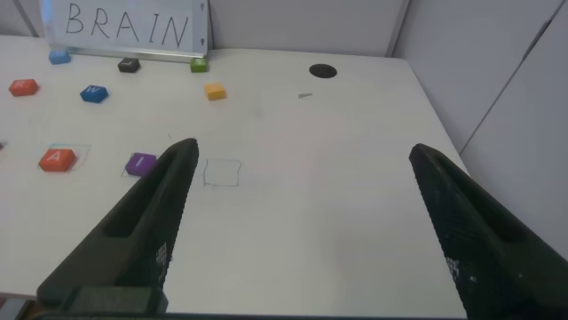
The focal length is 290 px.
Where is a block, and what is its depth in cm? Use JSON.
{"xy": [58, 159], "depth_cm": 38.6}
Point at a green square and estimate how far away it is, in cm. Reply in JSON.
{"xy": [198, 63], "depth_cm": 57.6}
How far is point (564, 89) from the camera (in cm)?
31.7
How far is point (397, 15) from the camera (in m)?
0.621
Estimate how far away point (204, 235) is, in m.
0.337
